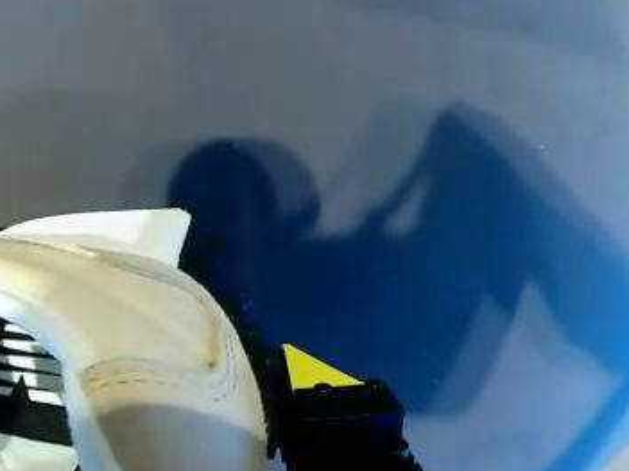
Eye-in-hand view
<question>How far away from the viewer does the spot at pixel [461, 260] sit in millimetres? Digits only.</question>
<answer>206</answer>
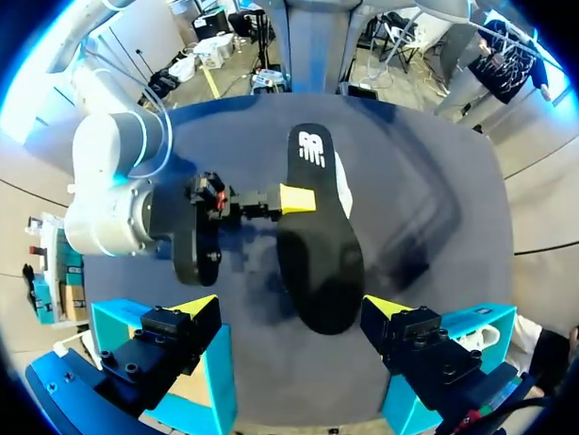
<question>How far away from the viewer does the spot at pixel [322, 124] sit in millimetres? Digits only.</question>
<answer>495</answer>
